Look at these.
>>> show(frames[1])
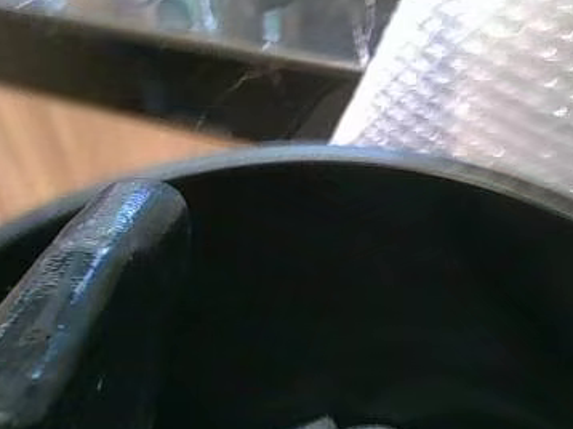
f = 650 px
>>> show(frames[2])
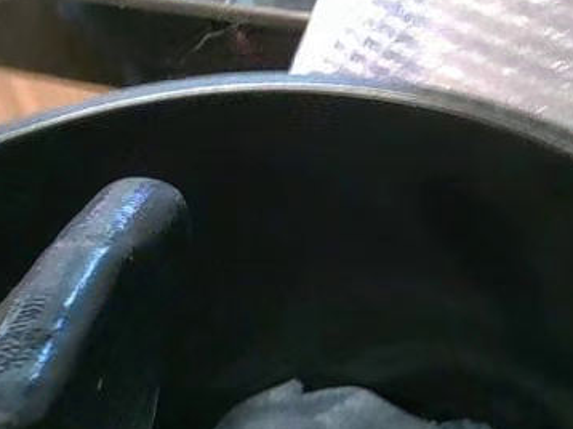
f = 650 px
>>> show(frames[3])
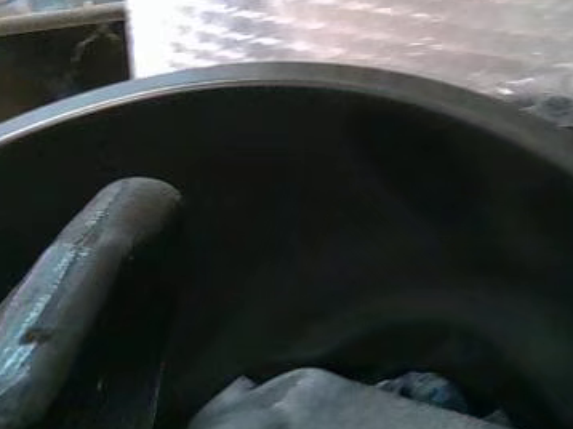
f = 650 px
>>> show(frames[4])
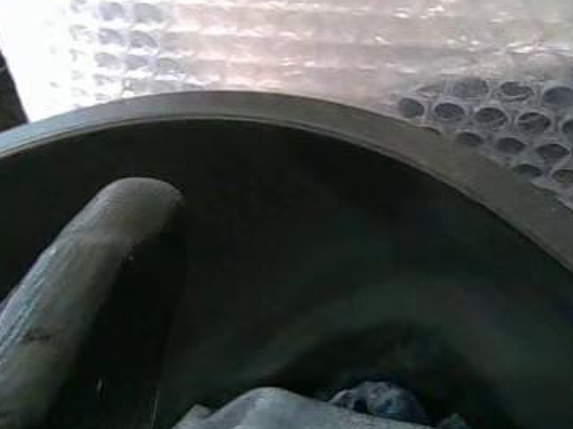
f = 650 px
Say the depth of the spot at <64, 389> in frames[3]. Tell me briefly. The depth is 6.4 cm.
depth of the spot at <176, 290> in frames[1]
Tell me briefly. It's roughly 9.3 cm from the lens.
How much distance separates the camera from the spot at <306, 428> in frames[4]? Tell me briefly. Roughly 27.8 cm from the viewpoint.
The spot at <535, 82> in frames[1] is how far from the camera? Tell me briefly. Looks like 21.0 cm.
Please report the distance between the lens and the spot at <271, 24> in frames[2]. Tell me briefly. The depth is 46.9 cm.
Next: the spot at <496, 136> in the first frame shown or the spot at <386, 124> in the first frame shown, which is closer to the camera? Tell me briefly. The nearer one is the spot at <496, 136> in the first frame shown.
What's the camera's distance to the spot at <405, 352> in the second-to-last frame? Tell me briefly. It's roughly 27.9 cm from the lens.
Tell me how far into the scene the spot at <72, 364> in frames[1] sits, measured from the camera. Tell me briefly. It's about 6.5 cm away.
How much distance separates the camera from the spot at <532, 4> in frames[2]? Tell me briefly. It's 18.5 cm away.
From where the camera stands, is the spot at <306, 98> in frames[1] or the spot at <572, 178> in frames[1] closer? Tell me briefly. The spot at <572, 178> in frames[1] is nearer the lens.
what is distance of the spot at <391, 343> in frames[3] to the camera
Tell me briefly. 28.0 cm from the camera.
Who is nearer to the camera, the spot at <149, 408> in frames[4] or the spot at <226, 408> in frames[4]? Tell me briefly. It looks like the spot at <149, 408> in frames[4] is nearer.
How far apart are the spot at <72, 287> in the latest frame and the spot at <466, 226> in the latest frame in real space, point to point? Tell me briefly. About 8.8 cm.
